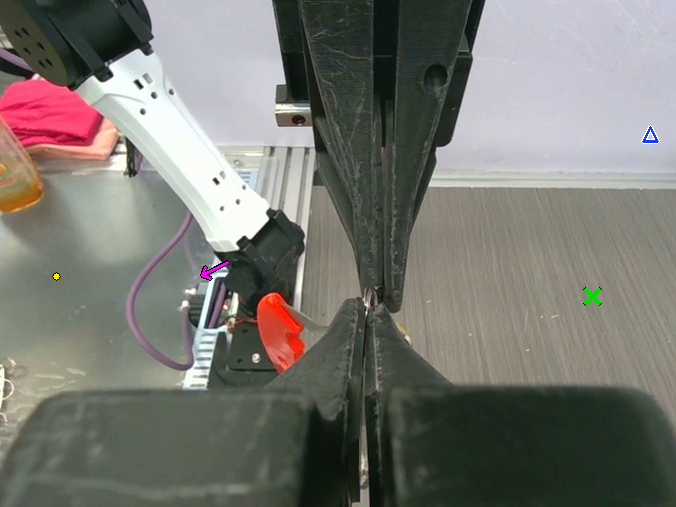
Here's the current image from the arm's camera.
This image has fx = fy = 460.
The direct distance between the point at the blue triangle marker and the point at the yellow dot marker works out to 94.9 centimeters.
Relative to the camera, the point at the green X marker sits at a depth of 59.4 centimeters.
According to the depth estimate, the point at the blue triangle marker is 73.7 centimeters from the camera.
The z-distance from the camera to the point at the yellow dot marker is 64.9 centimeters.
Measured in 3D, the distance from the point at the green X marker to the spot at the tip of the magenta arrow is 53.4 centimeters.
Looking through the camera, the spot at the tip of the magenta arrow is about 64.2 centimeters away.
